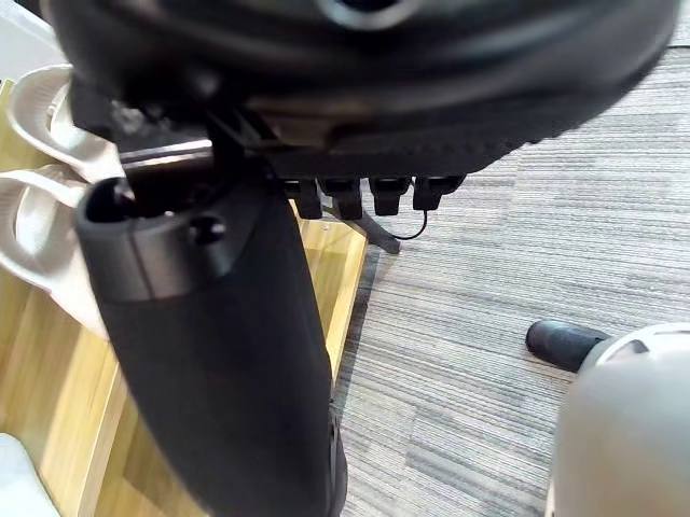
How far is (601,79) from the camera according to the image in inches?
1.79

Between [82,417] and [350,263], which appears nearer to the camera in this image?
[82,417]

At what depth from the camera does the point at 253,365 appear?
0.05m

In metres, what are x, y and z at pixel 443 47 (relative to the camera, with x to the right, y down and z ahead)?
(0.011, -0.026, 0.038)

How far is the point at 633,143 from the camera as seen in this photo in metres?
0.51

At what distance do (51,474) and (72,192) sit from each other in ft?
0.78

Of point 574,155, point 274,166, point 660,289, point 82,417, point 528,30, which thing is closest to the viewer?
point 528,30

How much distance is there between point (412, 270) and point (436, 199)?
1.741 ft

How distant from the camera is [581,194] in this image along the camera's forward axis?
0.53 m

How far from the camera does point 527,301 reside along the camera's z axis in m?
0.53

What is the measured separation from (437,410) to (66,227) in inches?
21.87

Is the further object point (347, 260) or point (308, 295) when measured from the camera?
point (347, 260)

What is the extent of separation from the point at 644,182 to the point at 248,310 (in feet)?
2.15

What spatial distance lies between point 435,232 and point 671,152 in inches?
14.58

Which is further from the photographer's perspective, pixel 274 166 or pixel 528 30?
pixel 274 166

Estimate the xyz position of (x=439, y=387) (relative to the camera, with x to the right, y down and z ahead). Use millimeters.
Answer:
(153, 212, 564)

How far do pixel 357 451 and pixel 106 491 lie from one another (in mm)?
436

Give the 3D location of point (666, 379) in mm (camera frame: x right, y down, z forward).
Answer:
(165, 60, 167)

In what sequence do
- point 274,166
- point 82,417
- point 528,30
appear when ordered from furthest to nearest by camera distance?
point 82,417 → point 274,166 → point 528,30

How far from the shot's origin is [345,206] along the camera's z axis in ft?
0.37

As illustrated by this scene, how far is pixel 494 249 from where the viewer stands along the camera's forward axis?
56.9 centimetres

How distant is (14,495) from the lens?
24.9cm

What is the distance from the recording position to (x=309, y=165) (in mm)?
61
